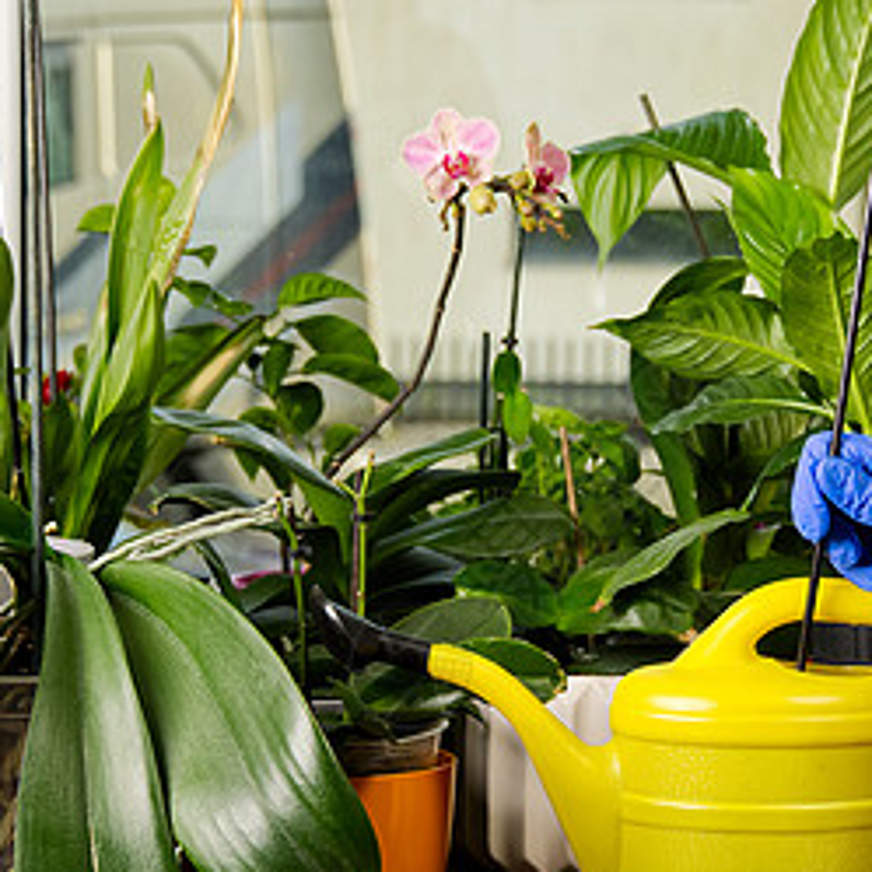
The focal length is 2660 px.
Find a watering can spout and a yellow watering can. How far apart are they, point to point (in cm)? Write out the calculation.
Watering can spout: at (530, 719), depth: about 150.7 cm
Yellow watering can: at (733, 796), depth: about 145.2 cm
Offset in the image plane: about 11.8 cm
Depth offset = 150.7 - 145.2 = 5.5 cm
Straight-line distance = sqrt(offset in the image plane^2 + depth offset^2) = sqrt(11.8^2 + 5.5^2) = 13.0 cm
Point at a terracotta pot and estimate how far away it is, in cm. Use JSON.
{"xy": [407, 856], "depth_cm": 154.0}
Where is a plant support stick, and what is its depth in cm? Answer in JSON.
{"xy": [842, 397], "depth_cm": 149.3}
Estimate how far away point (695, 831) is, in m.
1.460
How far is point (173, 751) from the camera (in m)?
1.334
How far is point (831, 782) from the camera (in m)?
1.460
